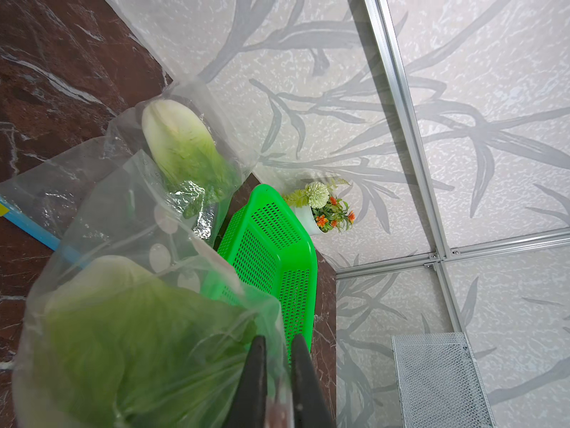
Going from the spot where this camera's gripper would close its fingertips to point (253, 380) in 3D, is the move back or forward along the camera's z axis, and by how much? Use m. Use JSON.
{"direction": "back", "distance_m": 0.024}

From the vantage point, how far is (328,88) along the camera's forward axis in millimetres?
506

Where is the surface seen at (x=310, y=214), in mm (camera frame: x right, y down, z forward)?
(66, 1, 620)

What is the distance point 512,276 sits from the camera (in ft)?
2.32

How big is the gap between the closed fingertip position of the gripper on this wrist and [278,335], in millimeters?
11

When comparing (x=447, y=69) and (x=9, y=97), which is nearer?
(x=9, y=97)

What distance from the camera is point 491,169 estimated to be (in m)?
0.59

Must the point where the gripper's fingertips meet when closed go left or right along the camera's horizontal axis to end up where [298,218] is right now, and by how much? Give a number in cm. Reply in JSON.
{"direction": "right", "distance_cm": 3.5}

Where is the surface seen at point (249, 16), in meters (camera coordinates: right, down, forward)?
(-0.064, -0.335, 0.431)

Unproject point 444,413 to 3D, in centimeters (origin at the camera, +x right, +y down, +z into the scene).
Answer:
(40.6, 47.6, 61.5)

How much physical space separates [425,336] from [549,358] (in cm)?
25.8

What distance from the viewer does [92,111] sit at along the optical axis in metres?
0.35

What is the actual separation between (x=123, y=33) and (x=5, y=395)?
498 mm

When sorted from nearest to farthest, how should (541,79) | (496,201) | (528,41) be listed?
(528,41) → (541,79) → (496,201)

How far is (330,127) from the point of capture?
0.57 meters

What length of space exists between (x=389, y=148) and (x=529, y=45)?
271 millimetres

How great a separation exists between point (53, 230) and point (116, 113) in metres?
0.19

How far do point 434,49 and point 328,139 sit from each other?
0.25 m

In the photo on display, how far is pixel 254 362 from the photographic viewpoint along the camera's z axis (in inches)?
3.08

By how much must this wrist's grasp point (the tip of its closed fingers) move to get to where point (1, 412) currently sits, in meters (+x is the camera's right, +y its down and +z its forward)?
(-0.258, 0.119, 0.121)

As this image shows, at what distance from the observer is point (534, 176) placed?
0.59 metres

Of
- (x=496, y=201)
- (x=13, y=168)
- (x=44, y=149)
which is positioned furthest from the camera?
(x=496, y=201)

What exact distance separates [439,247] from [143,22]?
3.096ft

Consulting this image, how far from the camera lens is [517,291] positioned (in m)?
0.68

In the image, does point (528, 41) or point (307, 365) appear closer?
point (307, 365)

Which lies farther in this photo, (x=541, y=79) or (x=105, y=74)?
(x=541, y=79)

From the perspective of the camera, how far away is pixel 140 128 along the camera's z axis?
36.9cm
